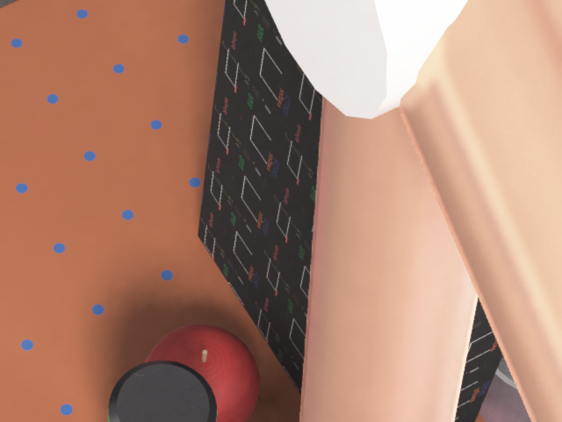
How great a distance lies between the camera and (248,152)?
43.09 inches

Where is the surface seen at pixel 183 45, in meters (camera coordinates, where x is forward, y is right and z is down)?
(1.299, -0.059, -0.101)

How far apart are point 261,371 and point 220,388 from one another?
7.1 centimetres

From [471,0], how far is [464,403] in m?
0.53

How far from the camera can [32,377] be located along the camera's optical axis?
3.880 ft

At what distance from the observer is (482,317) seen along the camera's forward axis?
3.245 ft

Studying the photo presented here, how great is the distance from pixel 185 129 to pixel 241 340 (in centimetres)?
16.7

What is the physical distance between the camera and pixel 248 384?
113.9 cm

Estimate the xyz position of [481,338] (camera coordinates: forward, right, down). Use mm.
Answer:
(1014, 95, 60)

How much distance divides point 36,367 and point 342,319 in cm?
47.5

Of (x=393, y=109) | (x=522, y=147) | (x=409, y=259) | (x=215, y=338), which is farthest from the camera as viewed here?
(x=215, y=338)

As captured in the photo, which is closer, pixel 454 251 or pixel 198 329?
pixel 454 251

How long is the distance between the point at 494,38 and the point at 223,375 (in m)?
0.58

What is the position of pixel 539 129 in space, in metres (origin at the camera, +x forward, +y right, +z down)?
(0.570, 0.069, -0.022)

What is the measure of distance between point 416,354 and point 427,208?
0.09 metres

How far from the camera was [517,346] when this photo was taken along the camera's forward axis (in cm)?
57.6

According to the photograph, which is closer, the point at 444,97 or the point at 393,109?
the point at 444,97

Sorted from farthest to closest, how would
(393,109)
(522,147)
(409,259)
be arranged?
(409,259)
(393,109)
(522,147)

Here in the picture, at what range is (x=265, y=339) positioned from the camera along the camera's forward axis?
1.21 m

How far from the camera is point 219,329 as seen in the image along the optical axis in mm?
1152

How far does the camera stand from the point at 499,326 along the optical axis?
581 mm

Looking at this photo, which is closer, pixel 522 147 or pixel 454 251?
pixel 522 147

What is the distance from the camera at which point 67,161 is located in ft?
4.11
